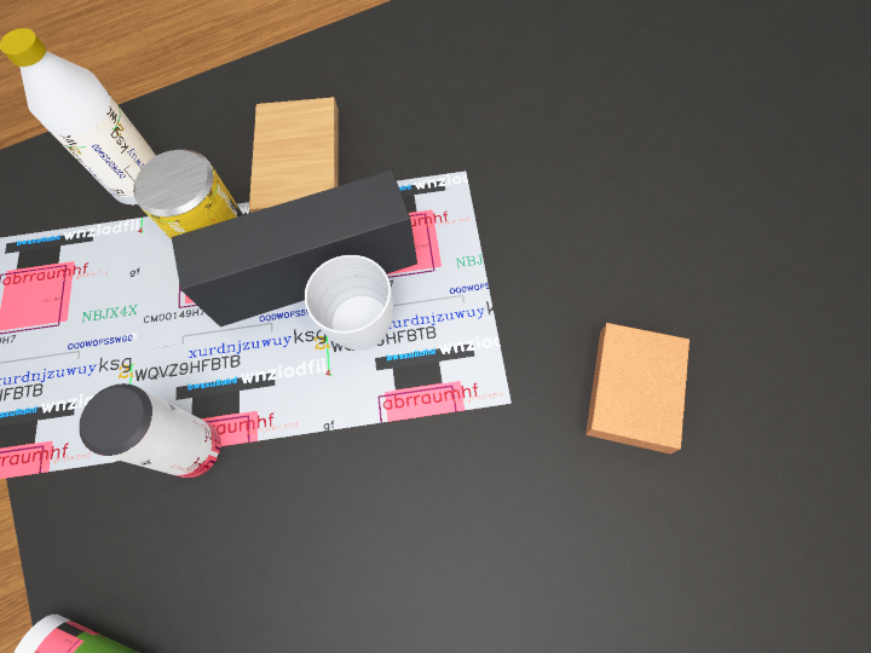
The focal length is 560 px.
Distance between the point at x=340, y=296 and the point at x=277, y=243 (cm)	8.7 cm
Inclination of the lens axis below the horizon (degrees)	68°
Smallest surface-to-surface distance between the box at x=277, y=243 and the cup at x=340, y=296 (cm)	0.7 cm
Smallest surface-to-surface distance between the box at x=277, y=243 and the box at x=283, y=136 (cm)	3.5 cm
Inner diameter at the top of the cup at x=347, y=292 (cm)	7.3 cm
